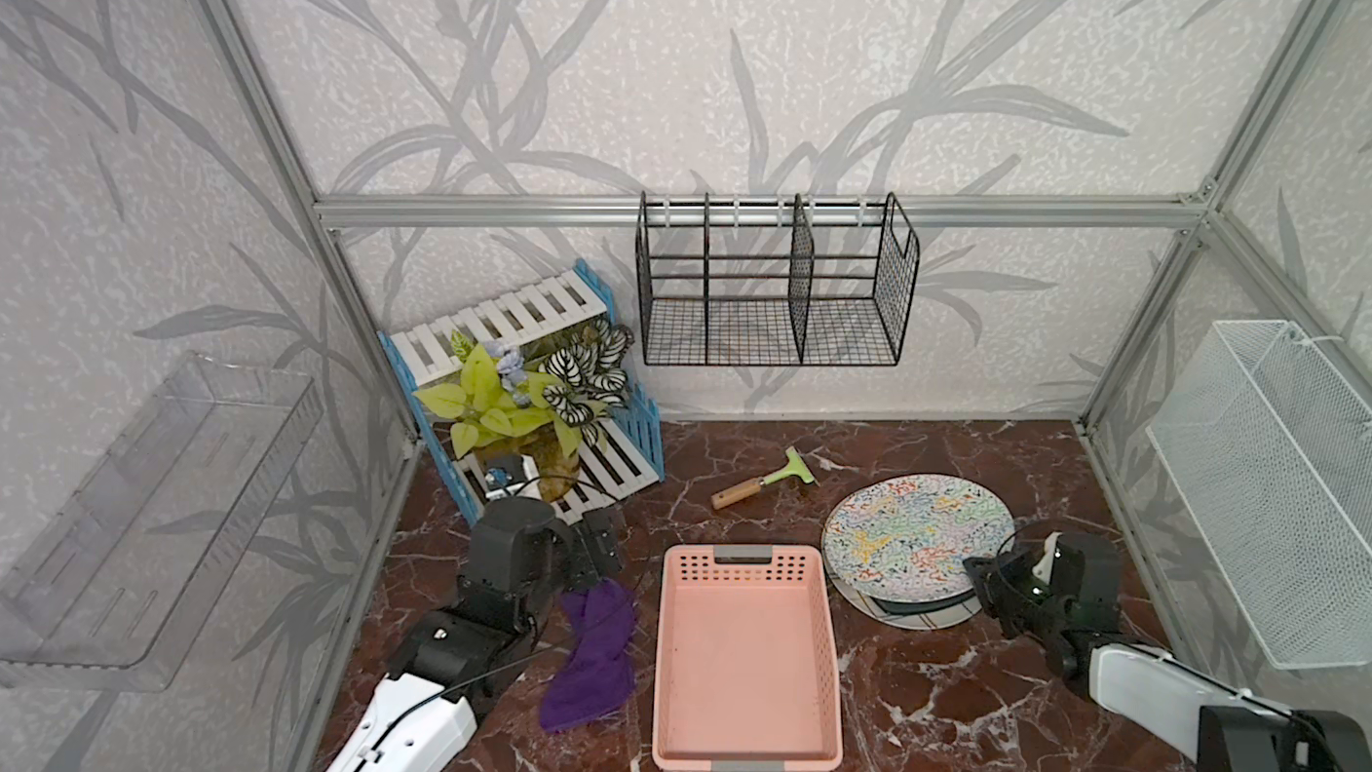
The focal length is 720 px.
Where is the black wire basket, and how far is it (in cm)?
(719, 282), 107.6 cm
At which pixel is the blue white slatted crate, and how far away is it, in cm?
(415, 352), 92.6 cm
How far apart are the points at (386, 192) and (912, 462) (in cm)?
86.9
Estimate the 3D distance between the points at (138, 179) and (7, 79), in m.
0.132
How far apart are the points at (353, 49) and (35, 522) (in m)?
0.596
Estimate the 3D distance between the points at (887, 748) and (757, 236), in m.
0.707
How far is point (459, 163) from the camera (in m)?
0.933
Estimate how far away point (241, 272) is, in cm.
85.3
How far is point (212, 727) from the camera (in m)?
0.805
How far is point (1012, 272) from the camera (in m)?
1.067
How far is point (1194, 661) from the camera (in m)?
0.999
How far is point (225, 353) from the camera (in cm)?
82.7
